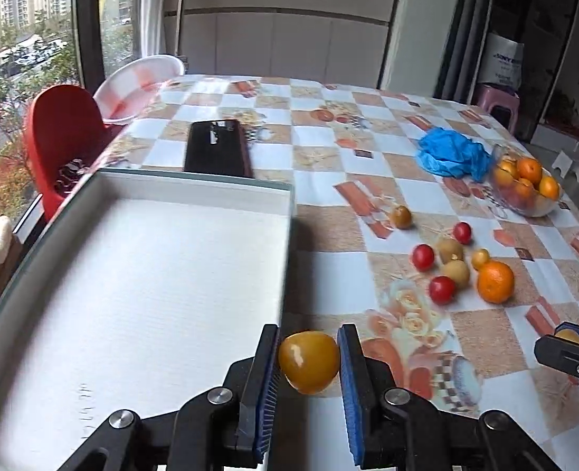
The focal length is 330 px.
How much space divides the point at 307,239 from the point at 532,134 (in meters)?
2.592

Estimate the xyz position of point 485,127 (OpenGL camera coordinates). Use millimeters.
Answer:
(424, 242, -590)

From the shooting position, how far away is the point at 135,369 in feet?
0.612

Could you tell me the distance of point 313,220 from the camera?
319 millimetres

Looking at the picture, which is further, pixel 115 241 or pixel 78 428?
pixel 115 241

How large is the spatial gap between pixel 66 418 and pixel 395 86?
1.761 meters

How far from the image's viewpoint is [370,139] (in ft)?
1.541

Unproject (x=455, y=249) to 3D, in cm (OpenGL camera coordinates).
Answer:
(15.4, -1.2, -27.4)

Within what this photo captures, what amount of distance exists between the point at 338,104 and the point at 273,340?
55.2 centimetres

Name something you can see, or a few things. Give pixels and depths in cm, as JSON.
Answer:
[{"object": "small yellow-orange fruit", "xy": [307, 361], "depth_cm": 10.1}, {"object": "black phone", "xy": [216, 148], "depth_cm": 39.2}, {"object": "red chair", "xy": [60, 138], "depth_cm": 74.3}]

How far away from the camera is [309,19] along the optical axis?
1.360 meters

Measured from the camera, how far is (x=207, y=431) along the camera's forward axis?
0.062m

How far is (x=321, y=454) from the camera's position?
16.2 cm

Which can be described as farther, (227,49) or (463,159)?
(227,49)

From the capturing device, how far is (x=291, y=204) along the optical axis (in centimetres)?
29.6

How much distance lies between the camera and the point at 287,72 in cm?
156.5

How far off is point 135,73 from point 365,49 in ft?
3.690

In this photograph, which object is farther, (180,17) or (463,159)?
(180,17)
